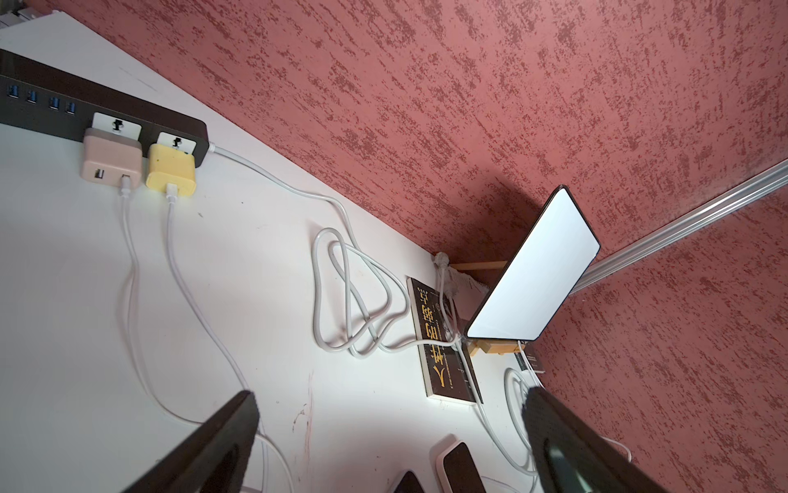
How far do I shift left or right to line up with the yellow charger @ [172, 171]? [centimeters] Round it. left 24 centimeters
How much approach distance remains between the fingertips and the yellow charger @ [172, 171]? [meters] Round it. approximately 0.24 meters
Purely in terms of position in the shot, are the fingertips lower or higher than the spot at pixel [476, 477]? higher
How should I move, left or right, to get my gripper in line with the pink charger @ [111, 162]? left
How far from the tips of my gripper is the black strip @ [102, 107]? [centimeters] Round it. approximately 36 centimeters
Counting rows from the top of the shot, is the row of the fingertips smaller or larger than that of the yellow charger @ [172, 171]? larger
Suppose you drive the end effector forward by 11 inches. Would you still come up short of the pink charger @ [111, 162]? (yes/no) no
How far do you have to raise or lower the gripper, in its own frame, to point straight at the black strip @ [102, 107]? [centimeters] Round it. up 8 centimeters
